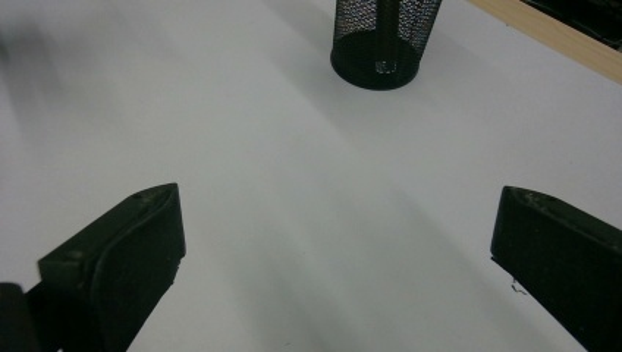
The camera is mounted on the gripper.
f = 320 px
**Estimate the camera's range to the point at column 588, row 276. Tell me briefly.**
Close to 7.1 centimetres.

**Determine the additional camera distance of the point at column 605, row 90 over the point at column 19, row 276. Tell me briefly.**
About 9.1 centimetres further away.

**Out of the point at column 165, row 229 and the point at column 346, row 239, which is closer in? Tell me briefly.**
The point at column 165, row 229 is in front.

**Please tell me the depth of the point at column 542, row 330 as seen from the camera. Tell me briefly.**
17.7 centimetres or so.

**How far back from the lens is the point at column 486, row 254? Tell me briefly.**
20.0 centimetres or so.

**What's the 3D distance the point at column 605, row 90 to the point at column 19, row 276? Tell me briefly.**
That's roughly 46.4 centimetres.

